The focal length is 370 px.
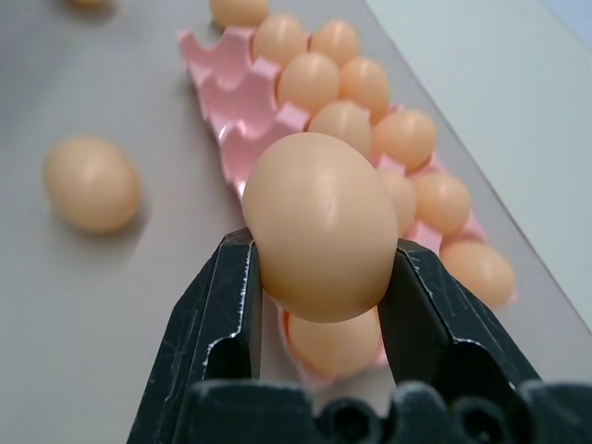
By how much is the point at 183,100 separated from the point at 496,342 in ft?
0.77

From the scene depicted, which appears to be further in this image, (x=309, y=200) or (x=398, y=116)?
(x=398, y=116)

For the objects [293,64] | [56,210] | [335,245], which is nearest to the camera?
[335,245]

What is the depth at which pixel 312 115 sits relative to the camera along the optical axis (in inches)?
8.68

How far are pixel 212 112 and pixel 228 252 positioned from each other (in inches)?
6.36

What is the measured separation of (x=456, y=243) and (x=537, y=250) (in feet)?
0.32

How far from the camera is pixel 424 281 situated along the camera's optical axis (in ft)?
0.23

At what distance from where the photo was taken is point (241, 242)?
0.08m

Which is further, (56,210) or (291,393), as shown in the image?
(56,210)

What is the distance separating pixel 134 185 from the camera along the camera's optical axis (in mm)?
170

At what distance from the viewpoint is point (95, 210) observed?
6.15 inches

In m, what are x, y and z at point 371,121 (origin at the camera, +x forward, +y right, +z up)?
(0.242, 0.053, 0.066)

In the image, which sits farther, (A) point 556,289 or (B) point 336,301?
(A) point 556,289

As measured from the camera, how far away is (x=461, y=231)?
0.21m

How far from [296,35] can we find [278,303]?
0.710ft

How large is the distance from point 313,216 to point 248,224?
0.059 feet

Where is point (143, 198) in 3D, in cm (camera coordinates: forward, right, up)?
(19.4, -7.9, 1.2)

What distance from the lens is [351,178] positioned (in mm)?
88

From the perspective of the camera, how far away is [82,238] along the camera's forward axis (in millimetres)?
173

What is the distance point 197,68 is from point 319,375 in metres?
0.18

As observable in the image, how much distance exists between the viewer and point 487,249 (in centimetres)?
19.9

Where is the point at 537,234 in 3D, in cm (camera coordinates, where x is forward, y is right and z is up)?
(26.9, 18.3, -1.0)

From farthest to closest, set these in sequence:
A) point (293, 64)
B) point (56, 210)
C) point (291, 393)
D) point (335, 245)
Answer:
point (293, 64)
point (56, 210)
point (335, 245)
point (291, 393)
